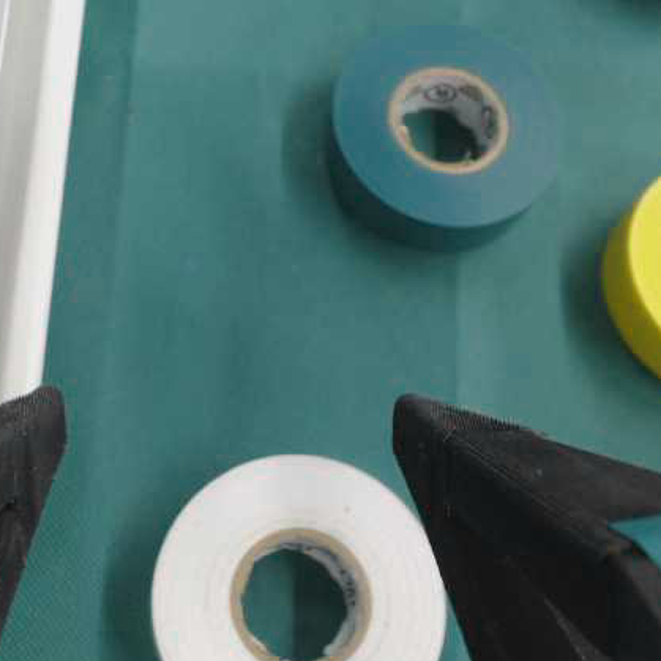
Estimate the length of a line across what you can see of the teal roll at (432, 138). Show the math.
Physical size ≈ 7.1 cm
Edge pixels: (332, 138), (557, 138)
Apparent size = 557 - 332 = 225 px
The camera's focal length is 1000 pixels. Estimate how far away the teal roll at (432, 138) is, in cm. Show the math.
Depth = focal length · physical size / apparent size = 1000 · 7.1 / 225 = 31.6 cm
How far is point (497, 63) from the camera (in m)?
0.315
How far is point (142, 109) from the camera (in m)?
0.314
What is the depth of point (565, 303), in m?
0.310
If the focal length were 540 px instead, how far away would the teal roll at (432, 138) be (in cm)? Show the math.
Depth = focal length · physical size / apparent size = 540 · 7.1 / 225 = 17.0 cm
